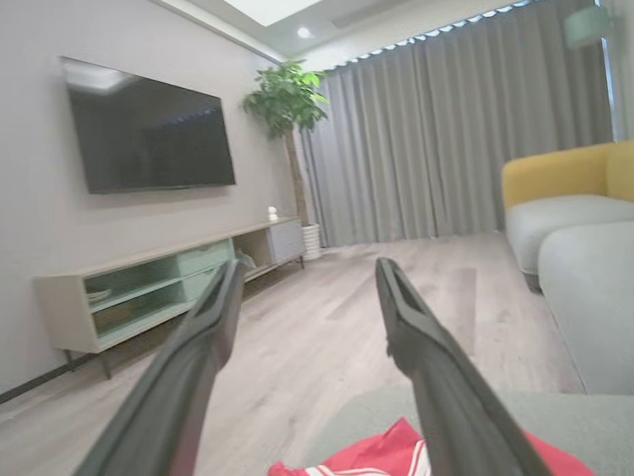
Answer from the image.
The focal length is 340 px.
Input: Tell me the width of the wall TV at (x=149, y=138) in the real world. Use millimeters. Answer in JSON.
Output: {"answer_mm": 741}
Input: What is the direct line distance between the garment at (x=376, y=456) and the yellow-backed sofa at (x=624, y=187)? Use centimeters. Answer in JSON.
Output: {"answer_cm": 244.7}
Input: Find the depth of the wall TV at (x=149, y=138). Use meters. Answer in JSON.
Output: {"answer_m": 2.113}
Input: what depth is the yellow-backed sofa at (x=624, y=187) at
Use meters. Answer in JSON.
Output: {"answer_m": 1.909}
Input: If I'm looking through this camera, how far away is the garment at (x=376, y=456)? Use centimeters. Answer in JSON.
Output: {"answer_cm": 34.2}
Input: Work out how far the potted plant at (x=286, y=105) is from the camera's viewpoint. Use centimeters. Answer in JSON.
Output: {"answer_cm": 314.2}
